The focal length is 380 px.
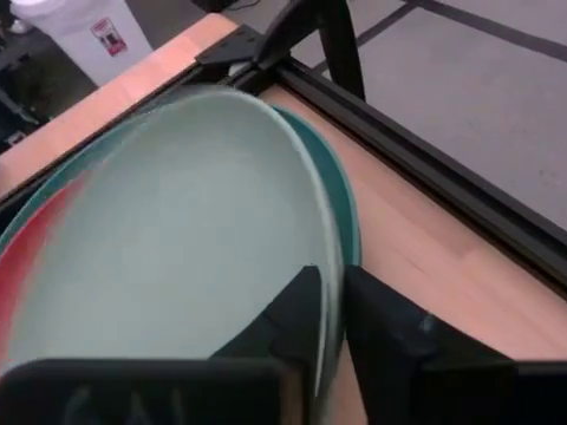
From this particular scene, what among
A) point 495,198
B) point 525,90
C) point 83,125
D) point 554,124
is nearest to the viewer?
point 495,198

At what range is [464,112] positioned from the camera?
1.32 meters

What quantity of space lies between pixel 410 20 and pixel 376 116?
1.75 meters

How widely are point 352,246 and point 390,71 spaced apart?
157.3cm

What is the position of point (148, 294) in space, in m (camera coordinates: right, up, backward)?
(-0.072, -0.044, -0.205)

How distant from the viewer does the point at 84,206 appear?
0.25 m

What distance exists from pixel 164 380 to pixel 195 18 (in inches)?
105.11

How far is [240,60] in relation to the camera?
345 millimetres

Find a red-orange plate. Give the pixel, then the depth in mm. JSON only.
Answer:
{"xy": [19, 274], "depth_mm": 254}

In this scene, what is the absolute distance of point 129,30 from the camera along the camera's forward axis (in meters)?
1.90

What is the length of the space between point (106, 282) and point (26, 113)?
244.7 cm

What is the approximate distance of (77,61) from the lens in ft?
5.98

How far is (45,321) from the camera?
22.4 cm

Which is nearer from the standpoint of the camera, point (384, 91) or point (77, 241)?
point (77, 241)

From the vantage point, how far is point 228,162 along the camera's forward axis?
0.686 ft

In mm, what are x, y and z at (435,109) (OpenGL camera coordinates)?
(555, 377, -1379)

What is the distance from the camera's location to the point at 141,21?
101.85 inches

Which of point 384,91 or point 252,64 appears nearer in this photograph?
point 252,64

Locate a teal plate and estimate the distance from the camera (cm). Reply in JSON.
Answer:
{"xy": [341, 202], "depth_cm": 19.0}
